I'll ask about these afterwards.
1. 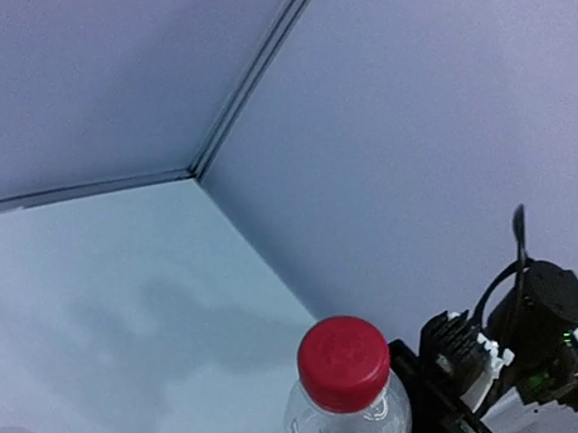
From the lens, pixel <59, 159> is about 26.3 inches away.
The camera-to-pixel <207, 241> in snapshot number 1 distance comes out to 32.8 inches.
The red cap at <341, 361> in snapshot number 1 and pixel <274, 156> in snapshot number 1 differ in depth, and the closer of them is the red cap at <341, 361> in snapshot number 1.
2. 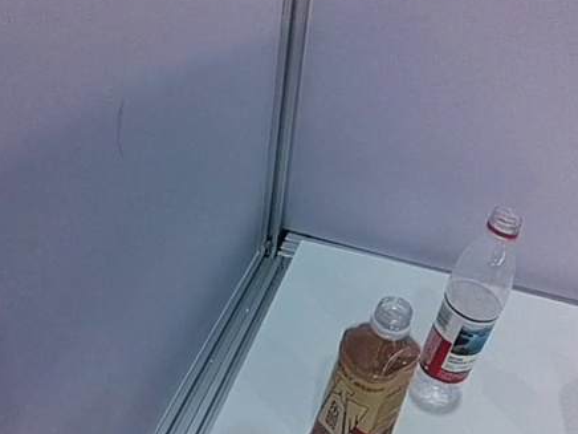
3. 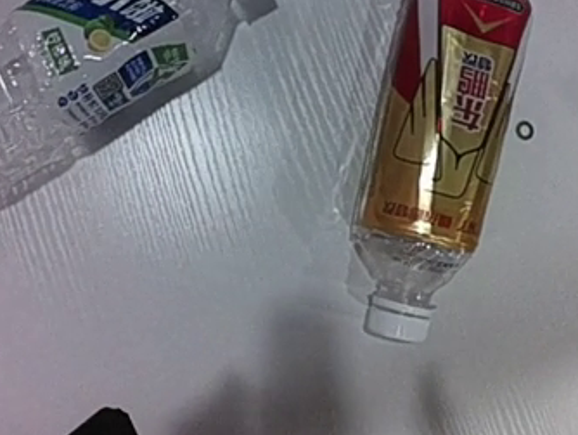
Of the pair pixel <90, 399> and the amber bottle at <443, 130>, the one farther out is pixel <90, 399>.
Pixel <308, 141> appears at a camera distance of 12.5 inches.
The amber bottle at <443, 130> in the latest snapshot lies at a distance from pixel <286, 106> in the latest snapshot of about 3.7 inches.
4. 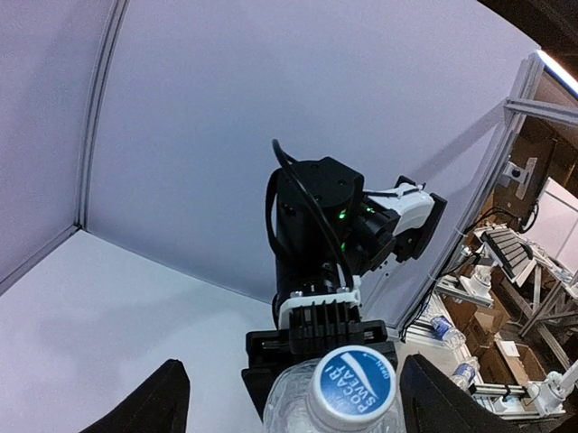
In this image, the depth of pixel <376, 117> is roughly 27.2 inches.
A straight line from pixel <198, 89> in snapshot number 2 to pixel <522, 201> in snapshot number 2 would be 20.3 inches long.
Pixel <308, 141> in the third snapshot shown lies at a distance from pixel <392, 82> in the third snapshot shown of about 2.3 inches.
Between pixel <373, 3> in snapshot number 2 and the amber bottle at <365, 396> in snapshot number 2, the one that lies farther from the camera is pixel <373, 3> in snapshot number 2.
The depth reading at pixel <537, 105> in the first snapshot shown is 23.4 inches.
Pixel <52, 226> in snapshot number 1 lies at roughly 25.7 inches from the camera.
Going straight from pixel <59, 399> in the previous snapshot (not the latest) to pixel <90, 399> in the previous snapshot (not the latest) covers 0.7 inches.
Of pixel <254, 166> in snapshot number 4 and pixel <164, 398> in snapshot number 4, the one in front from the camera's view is pixel <164, 398> in snapshot number 4.
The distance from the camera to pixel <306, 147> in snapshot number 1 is 32.9 inches.
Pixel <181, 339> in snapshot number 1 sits 25.1 inches from the camera.
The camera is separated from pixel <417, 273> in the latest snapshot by 33.1 inches.
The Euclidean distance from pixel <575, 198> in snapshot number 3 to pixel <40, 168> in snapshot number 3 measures 12.1 inches.
